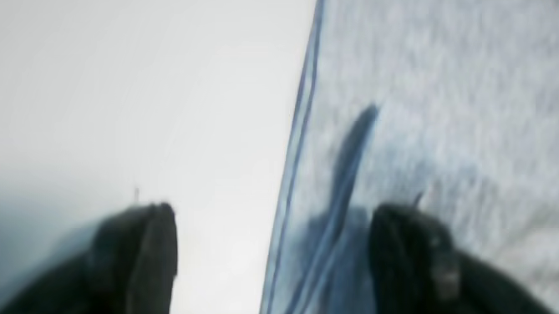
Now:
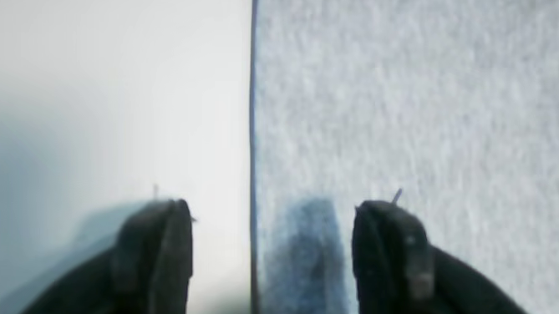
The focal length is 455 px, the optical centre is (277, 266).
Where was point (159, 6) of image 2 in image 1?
out of view
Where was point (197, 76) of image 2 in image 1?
out of view
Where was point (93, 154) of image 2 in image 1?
out of view
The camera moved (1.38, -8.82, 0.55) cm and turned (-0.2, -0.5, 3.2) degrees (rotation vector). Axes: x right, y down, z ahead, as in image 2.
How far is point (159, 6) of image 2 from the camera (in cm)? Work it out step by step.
In image 1: out of view, so can't triangulate
Depth by eye ≈ 12.1 cm
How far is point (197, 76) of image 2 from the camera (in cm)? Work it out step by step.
In image 1: out of view, so can't triangulate
Depth by eye ≈ 12.2 cm
